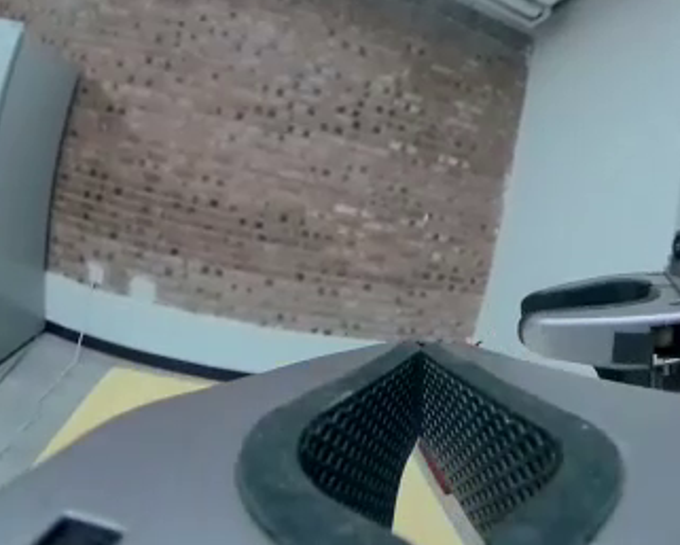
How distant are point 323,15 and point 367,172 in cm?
89.9

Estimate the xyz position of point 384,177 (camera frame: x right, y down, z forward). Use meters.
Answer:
(0.230, -0.508, 1.649)

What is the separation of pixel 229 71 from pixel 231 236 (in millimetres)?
841

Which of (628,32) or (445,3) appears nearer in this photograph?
(628,32)

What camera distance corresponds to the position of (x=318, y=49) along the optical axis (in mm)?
1411

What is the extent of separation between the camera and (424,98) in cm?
153.6

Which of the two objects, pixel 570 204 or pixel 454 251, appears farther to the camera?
pixel 454 251

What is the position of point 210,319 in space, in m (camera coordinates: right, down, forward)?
(-0.691, 0.263, 1.765)

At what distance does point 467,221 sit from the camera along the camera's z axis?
5.826 feet

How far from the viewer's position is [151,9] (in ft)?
4.126

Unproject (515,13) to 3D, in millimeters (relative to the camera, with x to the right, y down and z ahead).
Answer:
(981, -1482, 1255)

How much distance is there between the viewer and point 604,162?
1026mm

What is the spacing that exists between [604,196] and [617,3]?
1021mm

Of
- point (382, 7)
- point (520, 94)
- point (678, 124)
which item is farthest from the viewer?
point (520, 94)

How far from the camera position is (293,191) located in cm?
162.2

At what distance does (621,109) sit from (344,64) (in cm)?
139.9

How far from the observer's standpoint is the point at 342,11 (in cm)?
135.1

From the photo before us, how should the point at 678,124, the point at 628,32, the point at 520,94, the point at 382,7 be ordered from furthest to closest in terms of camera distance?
the point at 520,94 → the point at 382,7 → the point at 628,32 → the point at 678,124

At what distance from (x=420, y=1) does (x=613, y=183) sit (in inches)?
57.88

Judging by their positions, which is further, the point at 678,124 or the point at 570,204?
the point at 570,204

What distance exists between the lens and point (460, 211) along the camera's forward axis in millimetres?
1751

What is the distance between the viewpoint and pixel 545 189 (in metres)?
1.411

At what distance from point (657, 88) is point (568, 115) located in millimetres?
524
